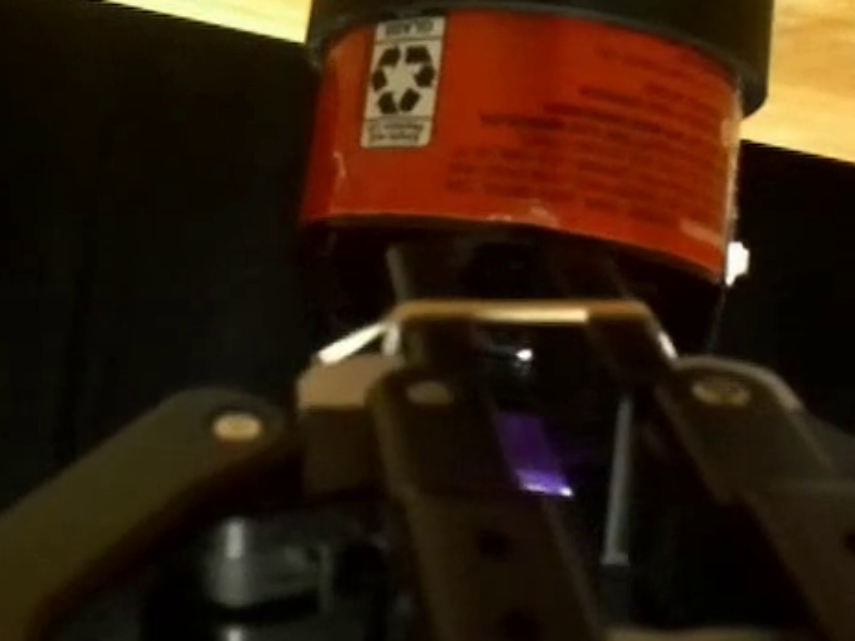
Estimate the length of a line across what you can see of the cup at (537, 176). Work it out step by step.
Real size ~ 6.7 cm
Edges: (306, 166), (733, 186)
Size in pixels = sqrt((733 - 306)**2 + (186 - 166)**2) = 427 px
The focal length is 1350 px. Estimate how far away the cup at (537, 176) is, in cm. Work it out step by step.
Depth = focal length * real size / size in pixels = 1350 * 6.7 / 427 = 21.2 cm
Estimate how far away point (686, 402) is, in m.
0.127
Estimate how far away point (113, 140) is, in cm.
66.2
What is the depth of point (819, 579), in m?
0.093
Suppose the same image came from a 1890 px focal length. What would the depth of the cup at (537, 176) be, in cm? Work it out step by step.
Depth = focal length * real size / size in pixels = 1890 * 6.7 / 427 = 29.7 cm
